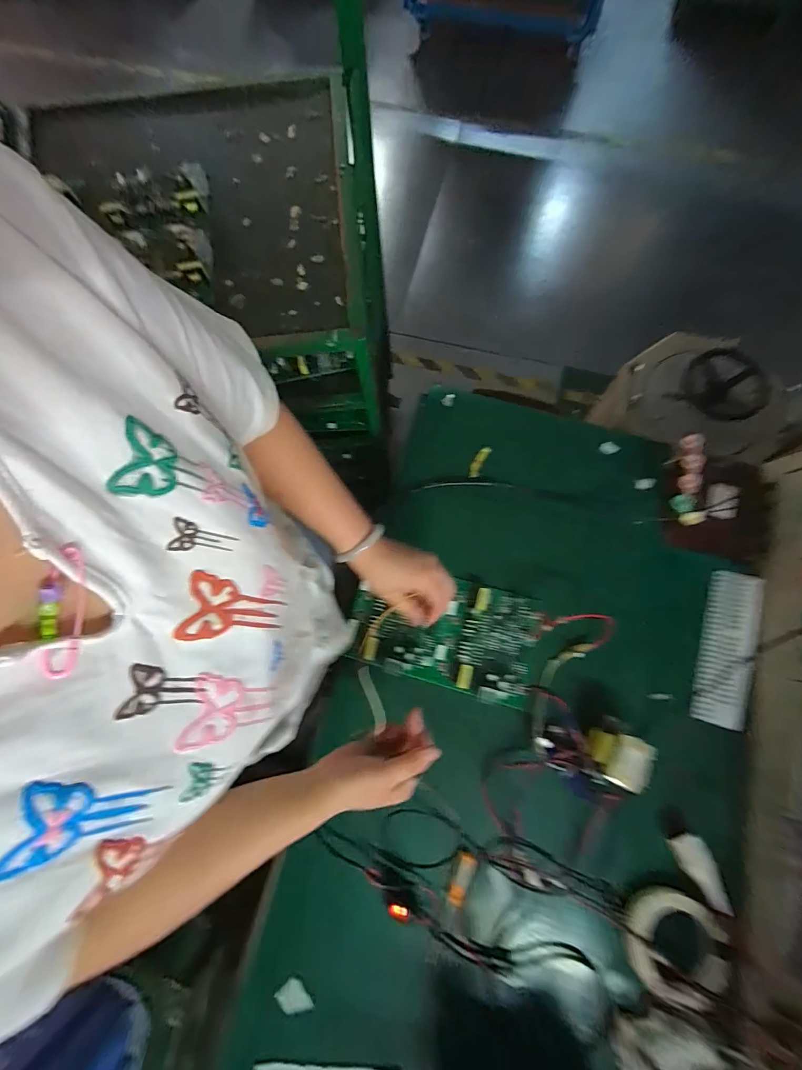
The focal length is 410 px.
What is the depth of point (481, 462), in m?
0.658
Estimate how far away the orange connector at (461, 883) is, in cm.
49.7
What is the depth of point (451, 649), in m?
0.567
